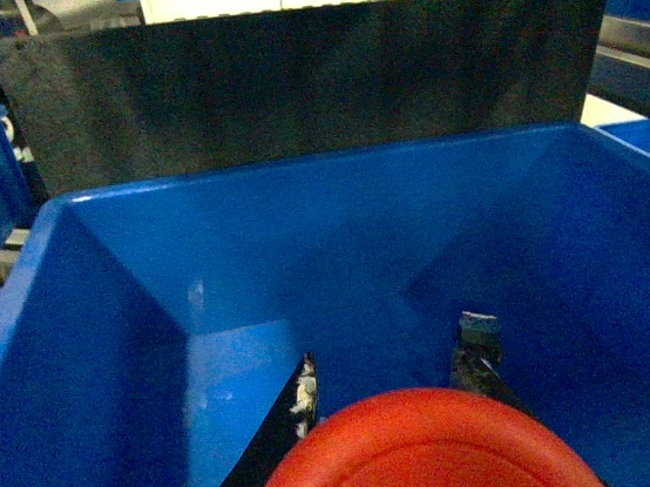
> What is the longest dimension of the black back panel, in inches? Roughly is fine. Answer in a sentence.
It comes to about 19 inches.
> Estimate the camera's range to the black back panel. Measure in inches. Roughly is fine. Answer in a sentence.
The depth is 15 inches.
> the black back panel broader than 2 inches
Yes.
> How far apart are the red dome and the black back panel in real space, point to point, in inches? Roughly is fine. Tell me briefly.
14 inches or so.
